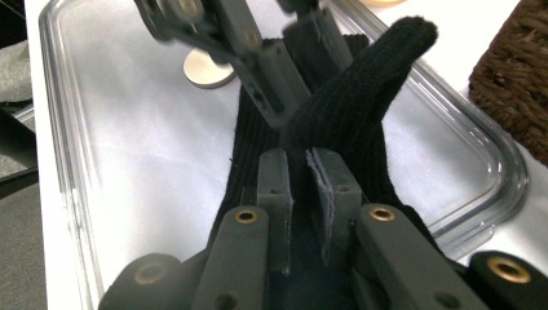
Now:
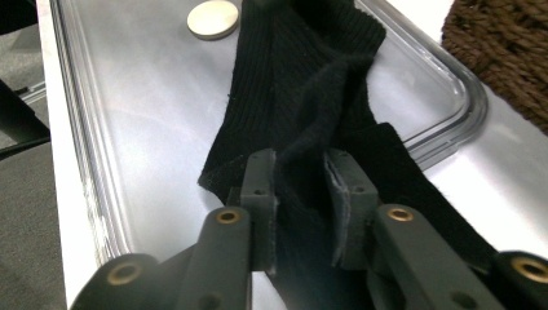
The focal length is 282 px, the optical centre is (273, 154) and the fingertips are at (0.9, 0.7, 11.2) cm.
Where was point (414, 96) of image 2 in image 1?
[442, 164]
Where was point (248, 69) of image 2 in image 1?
[253, 130]
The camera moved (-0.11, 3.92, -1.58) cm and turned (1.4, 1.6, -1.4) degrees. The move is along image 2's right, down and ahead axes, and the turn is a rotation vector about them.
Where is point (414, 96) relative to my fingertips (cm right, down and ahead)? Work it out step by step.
In image 1: (442, 164)
Lens distortion: small
With the camera's turn undone = (442, 164) rotated by (-1.4, -1.6, 1.4) degrees = (431, 175)
Shift in y = 175 - 96 = 79 px
Pixels from centre = 175 - 154 = 21 px
Depth = (focal length * move down - pixels from centre * move ahead) / shift = (282 * 3.92 - 21 * (-1.58)) / 79 = (1105.44 - (-33.18)) / 79 = 1138.62 / 79 = 14.4 cm
Right of the camera = (x - centre x) * depth / focal length = (414 - 273) * 14.4 / 282 = 7.2 cm
Down from the camera = (y - centre y) * depth / focal length = (96 - 154) * 14.4 / 282 = -3.0 cm
Offset = (right, down, depth) - fingertips = (7.2, -3.0, 14.4) - (0.9, 0.7, 11.2) = (6.3, -3.7, 3.2) cm
Is that point where the fingertips would close? no
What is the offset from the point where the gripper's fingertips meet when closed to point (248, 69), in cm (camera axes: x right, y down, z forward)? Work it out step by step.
In image 1: (253, 130)
Lens distortion: small
With the camera's turn undone = (253, 130) rotated by (-1.4, -1.6, 1.4) degrees = (246, 136)
Shift in y = 136 - 69 = 67 px
Pixels from centre = 136 - 154 = -18 px
Depth = (focal length * move down - pixels from centre * move ahead) / shift = (282 * 3.92 - (-18) * (-1.58)) / 67 = (1105.44 - 28.44) / 67 = 1077 / 67 = 16.1 cm
Right of the camera = (x - centre x) * depth / focal length = (248 - 273) * 16.1 / 282 = -1.4 cm
Down from the camera = (y - centre y) * depth / focal length = (69 - 154) * 16.1 / 282 = -4.9 cm
Offset = (right, down, depth) - fingertips = (-1.4, -4.9, 16.1) - (0.9, 0.7, 11.2) = (-2.3, -5.6, 4.9) cm
Is that point where the fingertips would close? no
